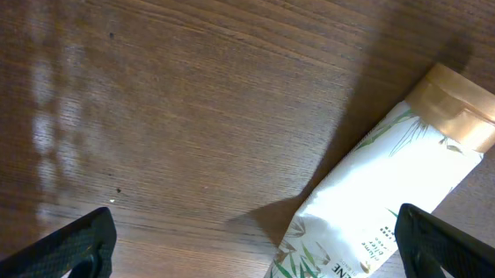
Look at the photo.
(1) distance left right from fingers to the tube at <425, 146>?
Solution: 8.8 centimeters right
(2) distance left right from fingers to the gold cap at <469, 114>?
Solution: 10.1 centimeters right
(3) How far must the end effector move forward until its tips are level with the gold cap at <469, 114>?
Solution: 5.2 centimeters
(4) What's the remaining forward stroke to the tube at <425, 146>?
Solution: 5.5 centimeters
